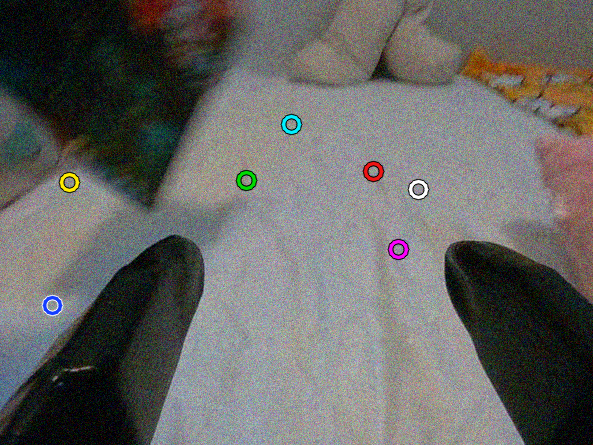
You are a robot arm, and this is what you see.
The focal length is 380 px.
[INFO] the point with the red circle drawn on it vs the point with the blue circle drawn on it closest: The point with the blue circle drawn on it
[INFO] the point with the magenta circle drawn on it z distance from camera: 41 centimetres
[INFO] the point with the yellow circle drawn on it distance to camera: 53 centimetres
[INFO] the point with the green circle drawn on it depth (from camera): 55 centimetres
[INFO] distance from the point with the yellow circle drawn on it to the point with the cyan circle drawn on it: 44 centimetres
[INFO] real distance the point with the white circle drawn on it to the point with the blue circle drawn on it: 45 centimetres
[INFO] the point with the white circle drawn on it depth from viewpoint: 54 centimetres
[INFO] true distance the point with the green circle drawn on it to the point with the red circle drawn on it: 20 centimetres
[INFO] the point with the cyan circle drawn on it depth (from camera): 80 centimetres
